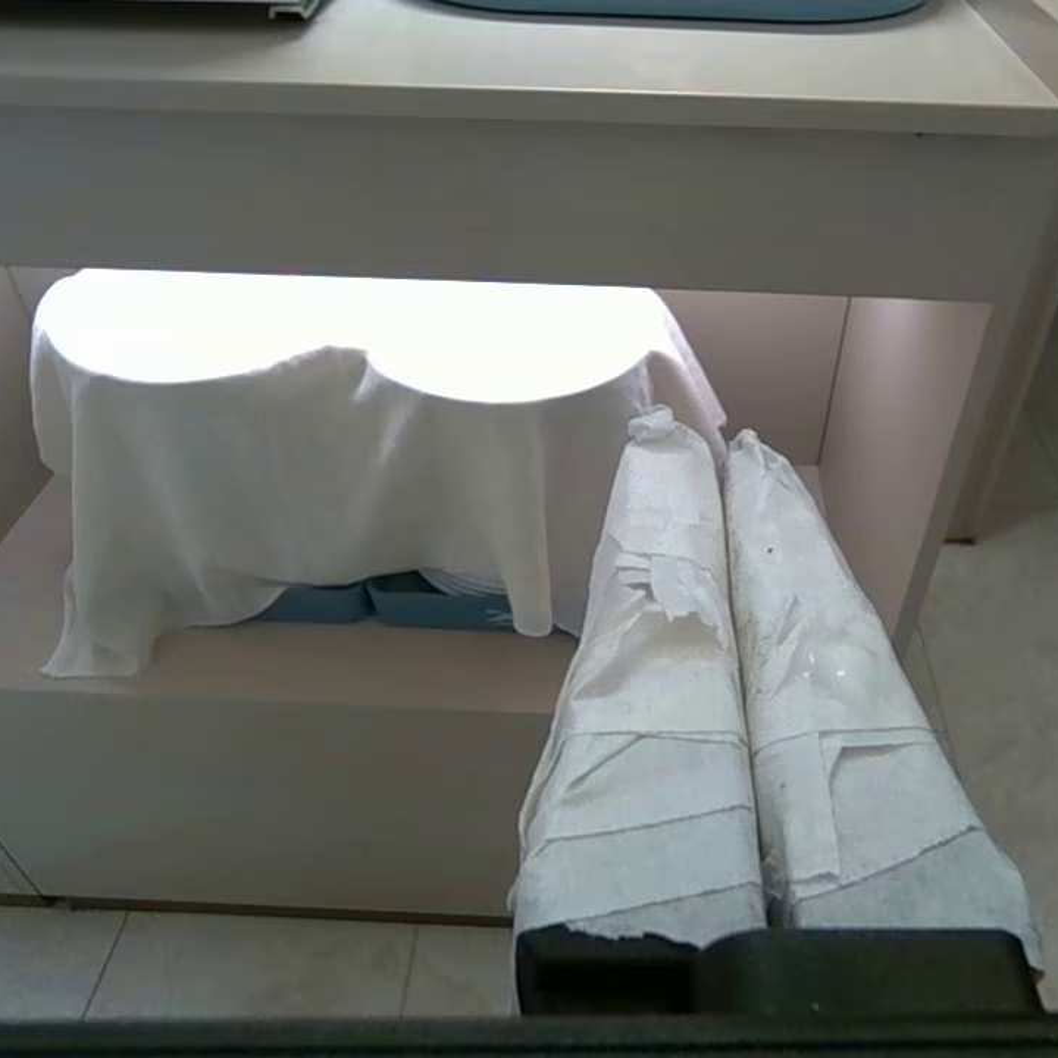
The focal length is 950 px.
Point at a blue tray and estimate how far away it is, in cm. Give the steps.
Pixel: (307, 604)
Edges: (266, 608), (370, 601)
Apparent size = √((370 − 266)² + (608 − 601)²) = 104 px
Real size ≈ 9.4 cm
Depth = focal length × real size / apparent size = 950 × 9.4 / 104 = 85.9 cm
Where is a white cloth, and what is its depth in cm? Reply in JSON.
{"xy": [313, 431], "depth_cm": 75.8}
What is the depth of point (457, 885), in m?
1.022
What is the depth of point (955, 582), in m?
1.480
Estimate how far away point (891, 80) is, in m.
0.488
